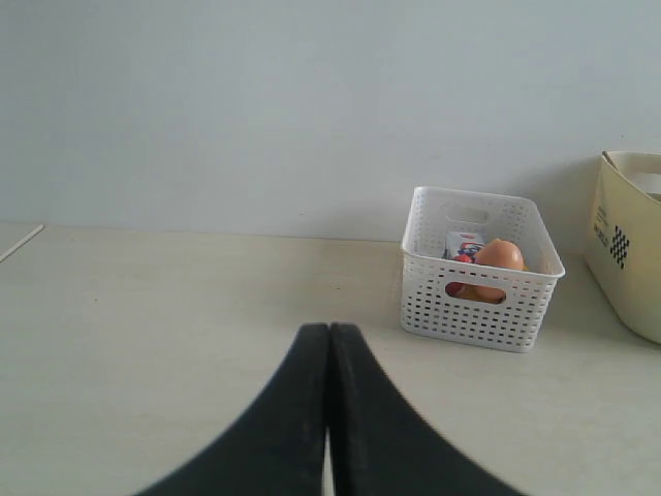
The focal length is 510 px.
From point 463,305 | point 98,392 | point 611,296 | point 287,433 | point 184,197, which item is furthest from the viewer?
point 184,197

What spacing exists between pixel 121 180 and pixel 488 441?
52.0cm

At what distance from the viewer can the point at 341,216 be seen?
687mm

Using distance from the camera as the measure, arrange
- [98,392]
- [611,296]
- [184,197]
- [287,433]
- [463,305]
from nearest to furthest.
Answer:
[287,433]
[98,392]
[463,305]
[611,296]
[184,197]

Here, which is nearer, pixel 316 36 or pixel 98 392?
pixel 98 392

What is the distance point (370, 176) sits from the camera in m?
0.66

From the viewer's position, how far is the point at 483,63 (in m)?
0.60

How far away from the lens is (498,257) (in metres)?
0.47

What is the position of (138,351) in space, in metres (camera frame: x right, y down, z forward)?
(-0.170, 0.114, 0.459)

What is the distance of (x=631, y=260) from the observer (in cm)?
53.0

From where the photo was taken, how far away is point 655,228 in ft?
1.61

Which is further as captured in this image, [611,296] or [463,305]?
[611,296]

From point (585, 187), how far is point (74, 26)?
653 millimetres

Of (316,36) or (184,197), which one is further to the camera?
(184,197)

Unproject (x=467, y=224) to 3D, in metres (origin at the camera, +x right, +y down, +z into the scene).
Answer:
(0.181, -0.001, 0.663)

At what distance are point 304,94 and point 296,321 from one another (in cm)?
27.3

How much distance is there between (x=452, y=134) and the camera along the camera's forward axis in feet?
2.10

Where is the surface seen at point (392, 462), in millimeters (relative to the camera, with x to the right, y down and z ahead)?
(8, 30, 65)

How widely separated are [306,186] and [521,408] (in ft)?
1.21

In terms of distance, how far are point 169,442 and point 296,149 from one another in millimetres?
380

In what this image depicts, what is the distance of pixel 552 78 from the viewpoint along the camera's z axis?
61.0 centimetres

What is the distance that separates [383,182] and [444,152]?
86 millimetres

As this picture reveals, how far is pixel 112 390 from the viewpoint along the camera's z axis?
41.4 centimetres
